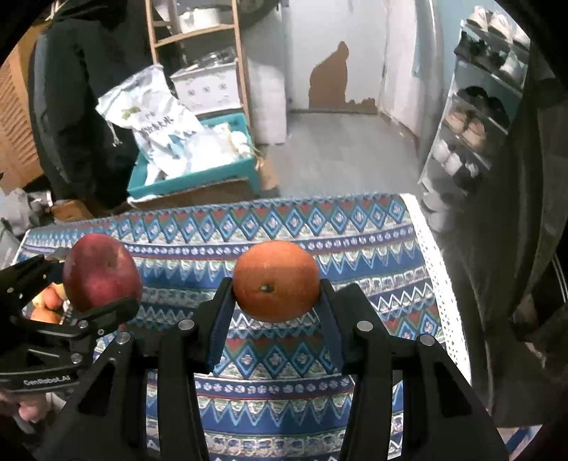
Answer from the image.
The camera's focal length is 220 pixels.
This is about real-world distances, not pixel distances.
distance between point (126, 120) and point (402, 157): 132.3 cm
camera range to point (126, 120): 42.0 cm
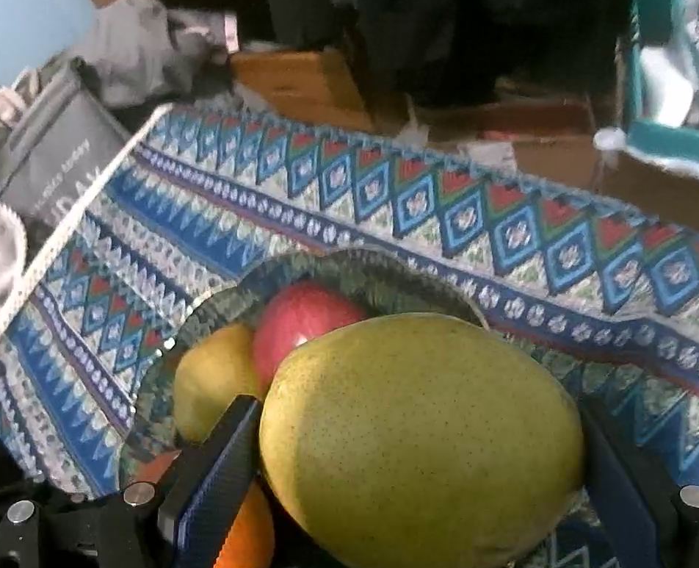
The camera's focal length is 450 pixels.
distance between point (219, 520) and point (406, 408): 4.7 cm
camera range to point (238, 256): 35.8 cm
